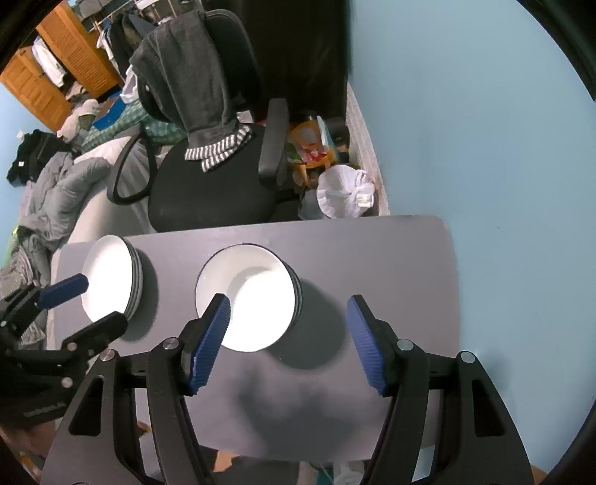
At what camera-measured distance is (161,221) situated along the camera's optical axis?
2.176ft

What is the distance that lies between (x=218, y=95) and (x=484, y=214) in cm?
73.2

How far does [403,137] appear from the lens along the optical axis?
16.56 inches

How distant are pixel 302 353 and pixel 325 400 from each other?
0.255 ft

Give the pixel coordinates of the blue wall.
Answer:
[484, 130]

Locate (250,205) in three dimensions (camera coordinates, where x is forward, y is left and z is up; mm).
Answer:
(616, 104, 102)

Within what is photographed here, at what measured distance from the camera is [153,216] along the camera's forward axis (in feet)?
2.210

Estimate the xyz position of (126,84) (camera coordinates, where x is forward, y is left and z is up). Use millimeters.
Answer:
(1063, 1200, 1158)

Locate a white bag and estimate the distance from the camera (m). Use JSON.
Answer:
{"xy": [343, 194], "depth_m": 0.697}

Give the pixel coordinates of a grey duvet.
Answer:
(56,186)

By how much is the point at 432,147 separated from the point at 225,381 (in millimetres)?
494

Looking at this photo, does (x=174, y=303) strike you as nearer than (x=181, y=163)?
Yes

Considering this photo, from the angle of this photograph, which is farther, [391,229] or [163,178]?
[163,178]

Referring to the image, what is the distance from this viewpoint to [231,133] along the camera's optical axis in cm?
66.5

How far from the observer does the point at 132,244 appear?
0.381m

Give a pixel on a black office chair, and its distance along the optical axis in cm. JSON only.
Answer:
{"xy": [209, 194], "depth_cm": 65.0}

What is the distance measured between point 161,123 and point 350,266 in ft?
5.041

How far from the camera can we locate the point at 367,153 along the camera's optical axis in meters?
0.752

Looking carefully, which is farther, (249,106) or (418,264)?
(249,106)

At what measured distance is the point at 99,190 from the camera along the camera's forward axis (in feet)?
2.655

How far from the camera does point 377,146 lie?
2.051 ft

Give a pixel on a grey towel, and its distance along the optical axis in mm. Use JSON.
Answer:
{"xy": [194, 78], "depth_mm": 526}
